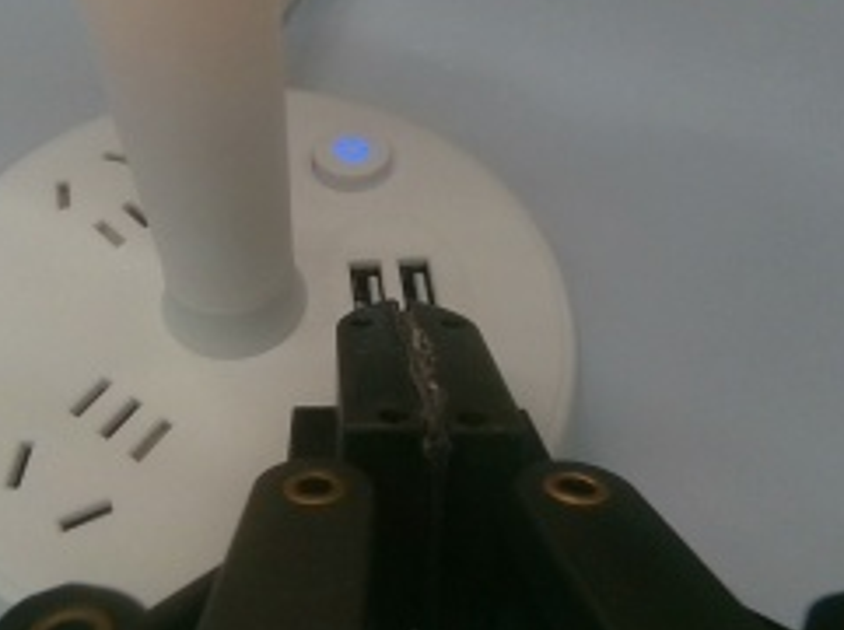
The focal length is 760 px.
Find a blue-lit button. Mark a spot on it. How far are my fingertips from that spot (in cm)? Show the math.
Where the fingertips would meet: at (384, 372), depth: about 11.2 cm
Blue-lit button: at (355, 155), depth: about 14.8 cm
Forward = object depth - fingertip depth = 14.8 - 11.2 = 3.6 cm
Right of the fingertips: about -0.3 cm
Down from the fingertips: about -4.0 cm
Total distance = sqrt(forward^2 + right^2 + down^2) = sqrt(3.6^2 + (-0.3)^2 + (-4.0)^2) = 5.4 cm
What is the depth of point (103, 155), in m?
0.15
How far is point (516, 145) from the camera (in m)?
0.20
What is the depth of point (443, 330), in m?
0.10
